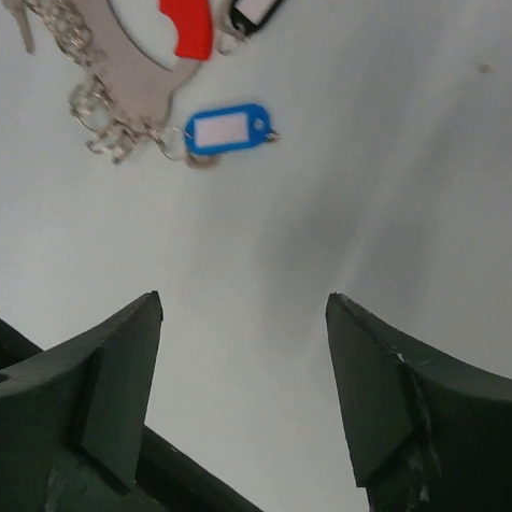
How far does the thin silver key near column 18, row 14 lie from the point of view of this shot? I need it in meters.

0.27 meters or so.

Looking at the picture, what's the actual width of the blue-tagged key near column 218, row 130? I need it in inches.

roughly 1 inch

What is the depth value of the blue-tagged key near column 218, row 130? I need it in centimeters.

That's 22 centimeters.

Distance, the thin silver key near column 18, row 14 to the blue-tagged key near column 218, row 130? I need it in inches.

roughly 7 inches

